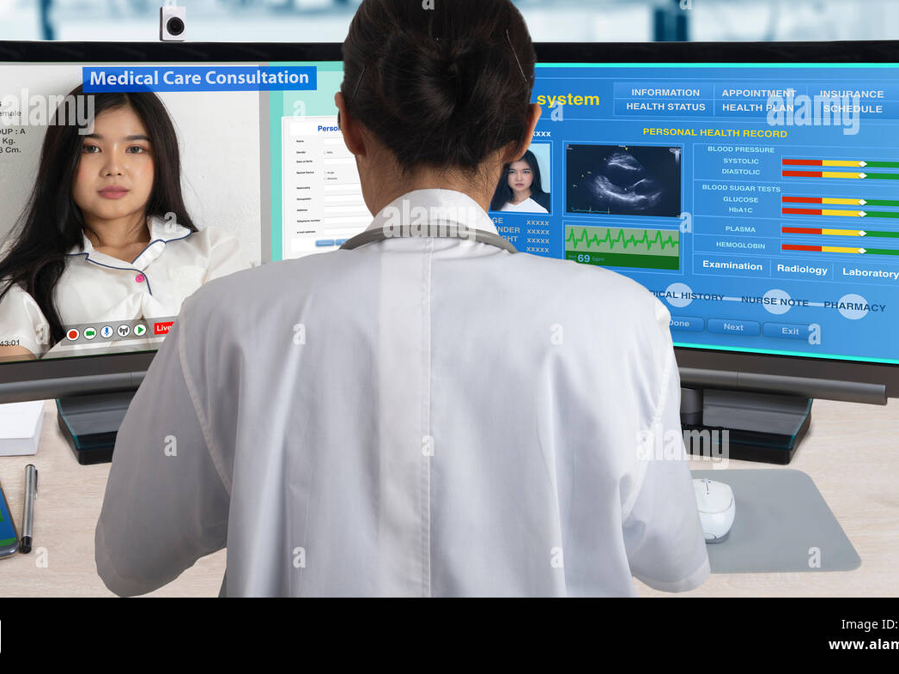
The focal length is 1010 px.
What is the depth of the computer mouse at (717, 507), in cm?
107.7
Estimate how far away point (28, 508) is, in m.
1.114
